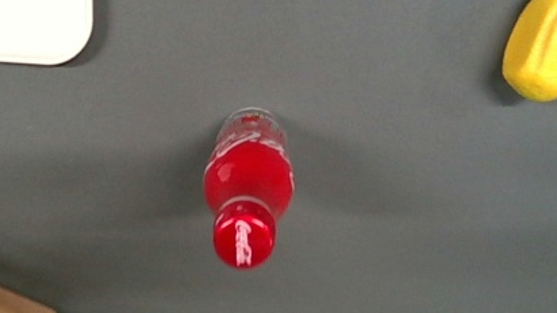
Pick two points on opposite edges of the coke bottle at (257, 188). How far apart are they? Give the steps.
Actual span ~ 4.8 cm
Opposite edges: (204, 188), (292, 188)
Span in the image = 292 - 204 = 88 px
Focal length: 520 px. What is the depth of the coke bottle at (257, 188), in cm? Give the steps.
Distance = focal length * actual span / span in the image = 520 * 4.8 / 88 = 28.4 cm
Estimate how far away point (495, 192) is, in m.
0.406
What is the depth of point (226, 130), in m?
0.358
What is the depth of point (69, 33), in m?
0.379
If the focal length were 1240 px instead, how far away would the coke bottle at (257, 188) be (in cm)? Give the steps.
Distance = focal length * actual span / span in the image = 1240 * 4.8 / 88 = 67.6 cm
